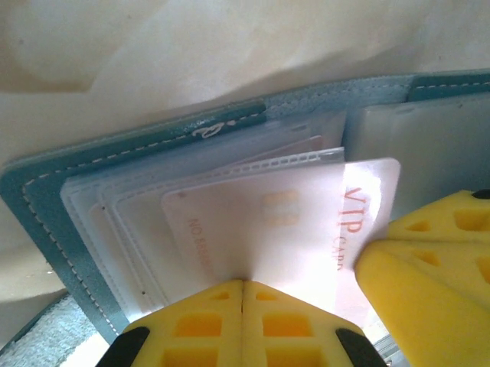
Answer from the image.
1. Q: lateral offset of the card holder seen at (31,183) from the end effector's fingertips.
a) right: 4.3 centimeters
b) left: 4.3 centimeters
b
